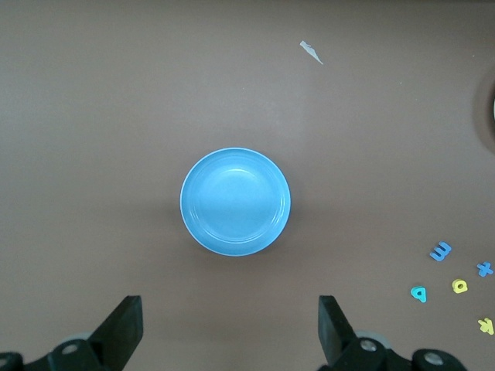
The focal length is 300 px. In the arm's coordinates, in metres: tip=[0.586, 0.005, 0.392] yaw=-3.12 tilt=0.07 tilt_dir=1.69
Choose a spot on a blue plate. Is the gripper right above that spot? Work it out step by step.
Blue plate: pixel (235, 200)
Spot straight below the gripper: (242, 190)
Error right in the image ≈ -0.013 m
Error up in the image ≈ -0.019 m
Image right, in the arm's axes = (cos(yaw), sin(yaw)) = (cos(-3.12), sin(-3.12)) = (-1.000, -0.022)
Image up, in the arm's axes = (-sin(yaw), cos(yaw)) = (0.022, -1.000)
Move = error right × image right + error up × image up = -0.013 × (-1.000, -0.022) + (-0.019) × (0.022, -1.000) = (0.013, 0.019) m
Target = tip + move = (0.586, 0.005) + (0.013, 0.019) = (0.599, 0.024) m
Distance to move = √(0.013² + 0.019²) = 0.023 m
Lined up (within 0.02 m)? 0.023 ≥ 0.02, so no
